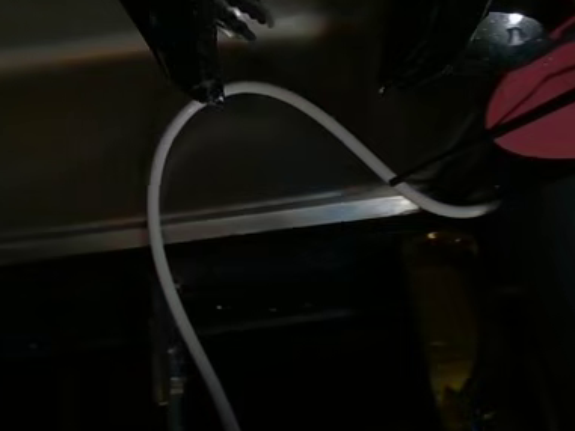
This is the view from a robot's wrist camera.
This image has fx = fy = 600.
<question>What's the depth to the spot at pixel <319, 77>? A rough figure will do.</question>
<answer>Roughly 55 cm.</answer>
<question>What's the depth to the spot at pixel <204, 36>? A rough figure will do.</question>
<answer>Roughly 9 cm.</answer>
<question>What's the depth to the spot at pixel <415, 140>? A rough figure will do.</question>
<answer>Roughly 50 cm.</answer>
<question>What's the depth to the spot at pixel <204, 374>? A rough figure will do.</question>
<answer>Roughly 48 cm.</answer>
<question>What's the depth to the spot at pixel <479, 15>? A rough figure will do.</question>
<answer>Roughly 8 cm.</answer>
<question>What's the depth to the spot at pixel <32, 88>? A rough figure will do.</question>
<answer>Roughly 55 cm.</answer>
